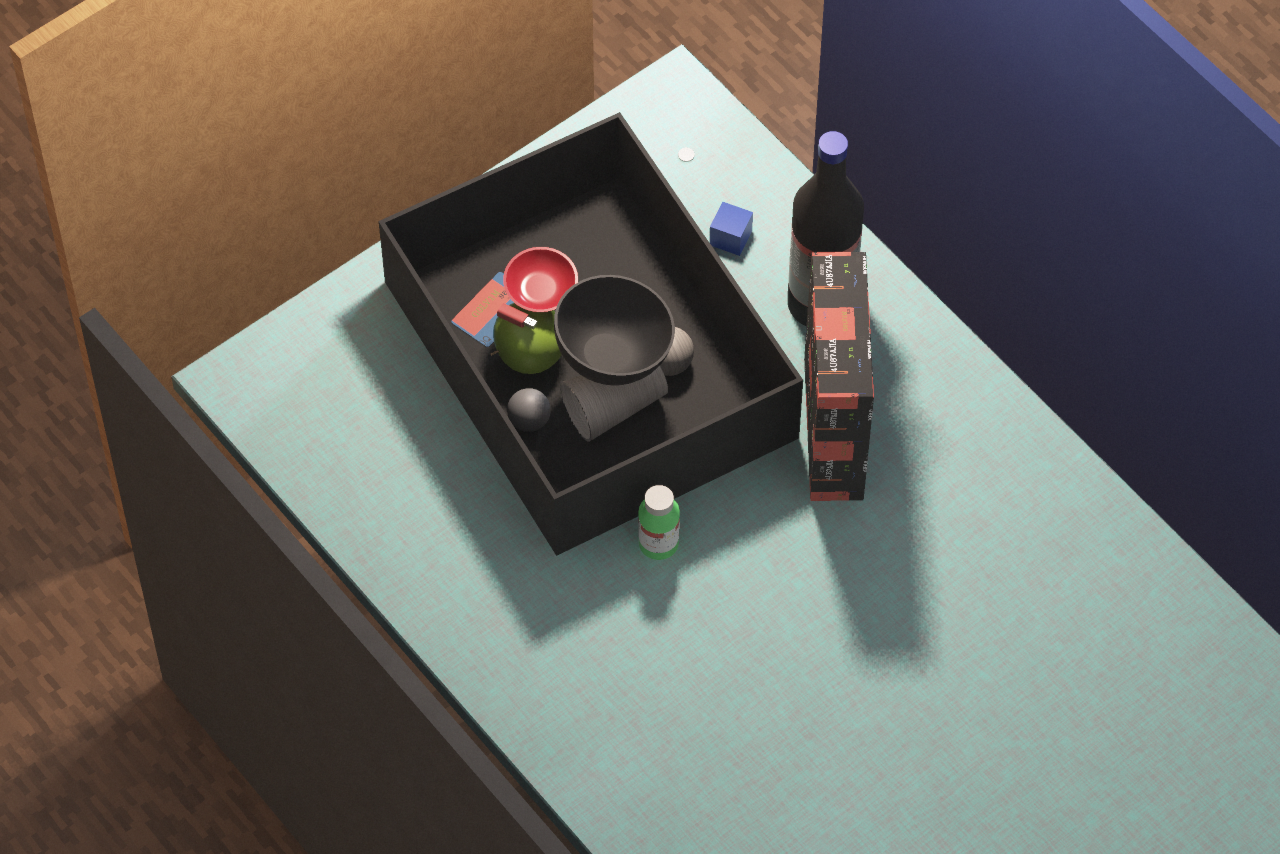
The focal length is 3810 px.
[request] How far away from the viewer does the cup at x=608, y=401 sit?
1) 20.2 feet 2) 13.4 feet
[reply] 2
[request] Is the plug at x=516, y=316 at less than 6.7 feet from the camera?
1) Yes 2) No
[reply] 2
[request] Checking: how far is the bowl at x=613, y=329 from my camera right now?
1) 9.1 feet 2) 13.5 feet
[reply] 2
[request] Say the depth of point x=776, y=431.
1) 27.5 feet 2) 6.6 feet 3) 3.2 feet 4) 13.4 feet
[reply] 4
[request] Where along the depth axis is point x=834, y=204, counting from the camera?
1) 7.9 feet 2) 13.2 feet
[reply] 2
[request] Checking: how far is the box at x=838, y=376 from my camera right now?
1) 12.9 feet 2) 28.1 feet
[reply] 1
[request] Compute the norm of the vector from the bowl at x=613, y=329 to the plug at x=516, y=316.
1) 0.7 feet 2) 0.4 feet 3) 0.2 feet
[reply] 2
